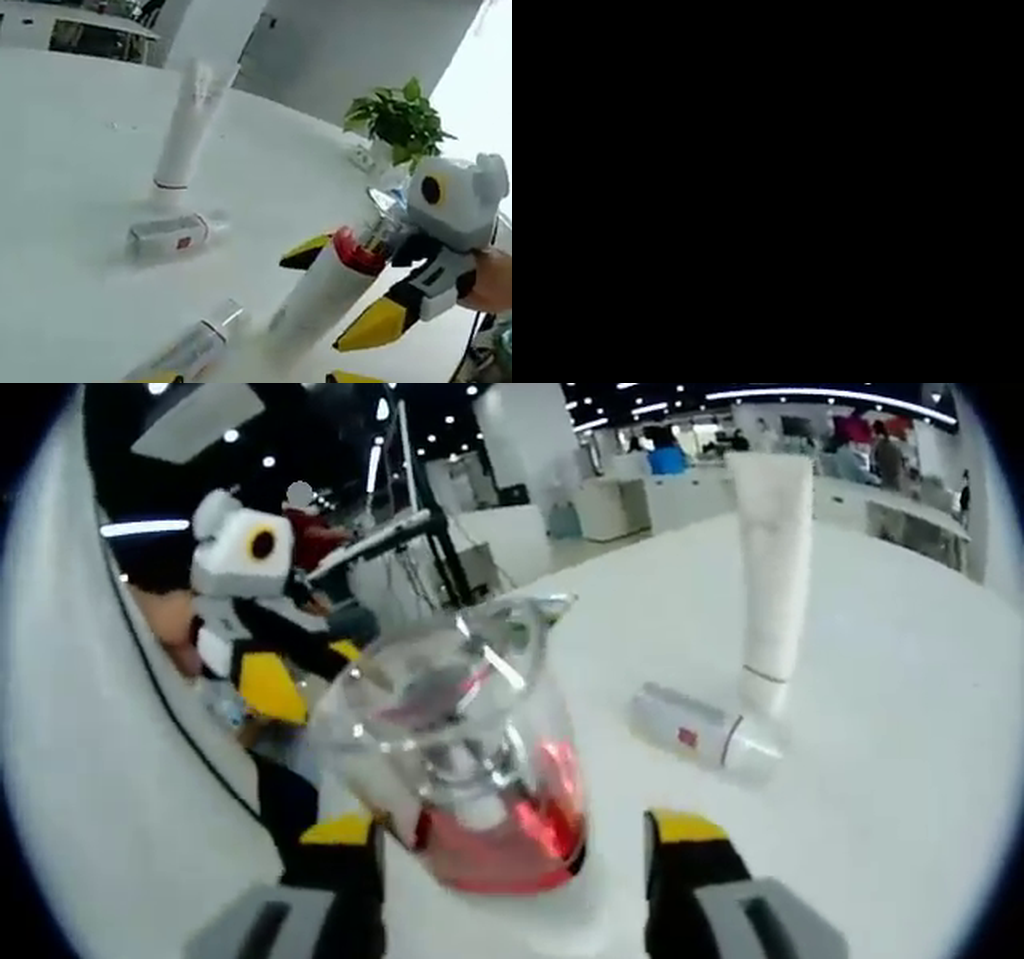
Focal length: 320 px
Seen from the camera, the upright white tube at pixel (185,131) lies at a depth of 32 cm.
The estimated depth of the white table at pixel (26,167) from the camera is 31 cm.
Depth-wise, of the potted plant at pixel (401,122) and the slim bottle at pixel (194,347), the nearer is the slim bottle.
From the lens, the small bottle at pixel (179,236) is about 31 cm away.
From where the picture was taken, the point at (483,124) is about 192 cm away.
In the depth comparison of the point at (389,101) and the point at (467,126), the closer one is the point at (389,101).
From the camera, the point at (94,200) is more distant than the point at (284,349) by 6 cm.
